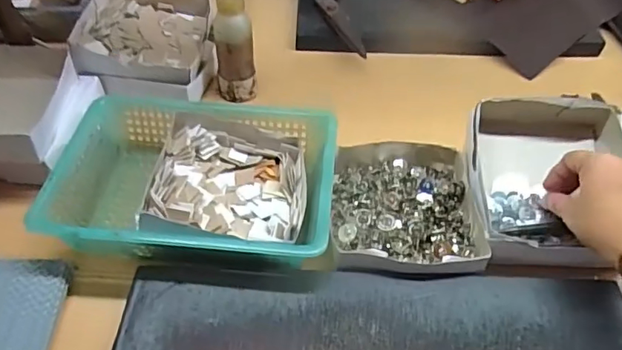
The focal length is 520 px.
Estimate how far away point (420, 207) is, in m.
0.473
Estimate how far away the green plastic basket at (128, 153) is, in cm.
49.4
